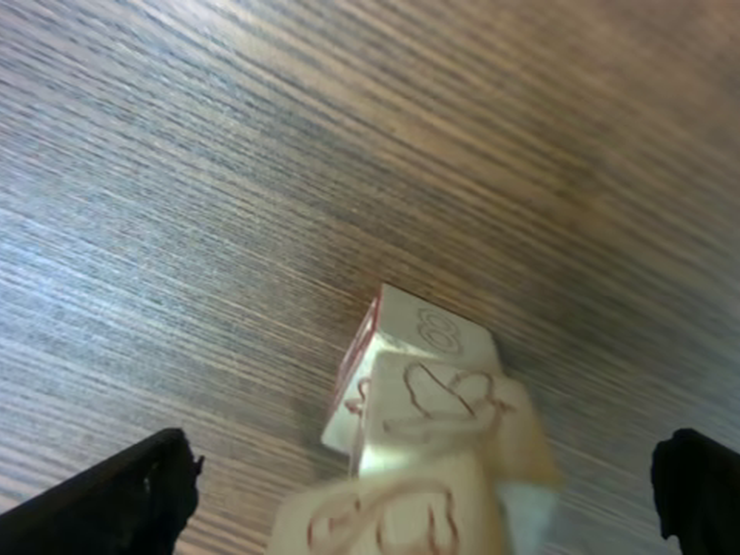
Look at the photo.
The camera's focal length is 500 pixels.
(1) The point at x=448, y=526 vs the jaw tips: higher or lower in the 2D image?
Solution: lower
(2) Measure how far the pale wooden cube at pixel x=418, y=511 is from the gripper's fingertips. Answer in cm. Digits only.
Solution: 3.3
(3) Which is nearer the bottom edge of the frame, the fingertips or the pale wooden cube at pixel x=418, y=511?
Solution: the pale wooden cube at pixel x=418, y=511
